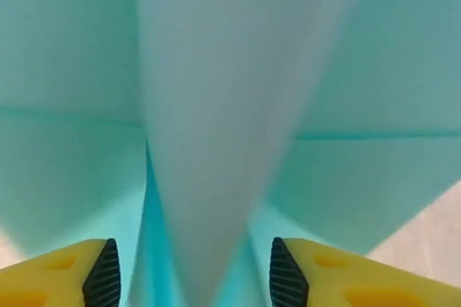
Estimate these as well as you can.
[INFO] sideways offset of the teal paper seen at 38,67 from fingertips (meters): left 0.034
[INFO] Image vertical correction to aim the fingers at the teal paper seen at 38,67: up
[INFO] forward TCP travel left to the teal paper seen at 38,67 (meters): 0.024
